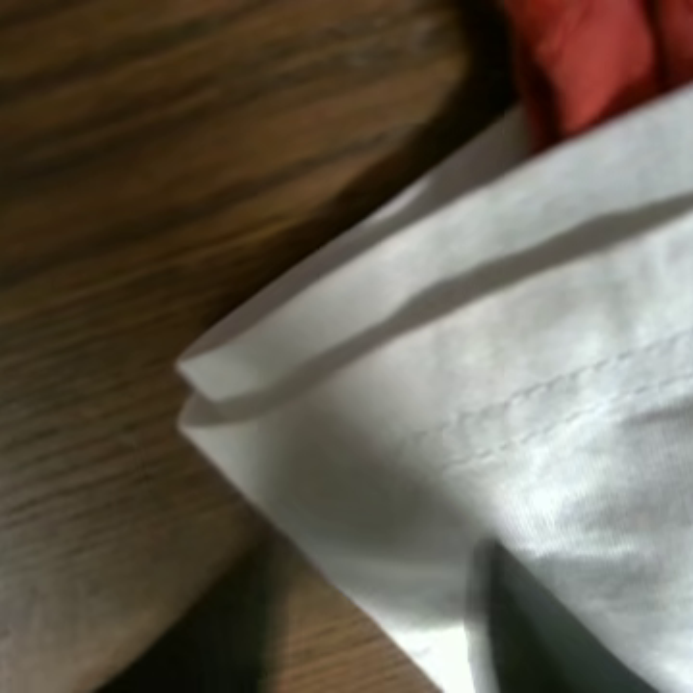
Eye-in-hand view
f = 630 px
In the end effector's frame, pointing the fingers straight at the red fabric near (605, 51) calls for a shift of 0.03 m to the right and 0.07 m up.
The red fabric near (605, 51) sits 0.08 m from the gripper's fingertips.
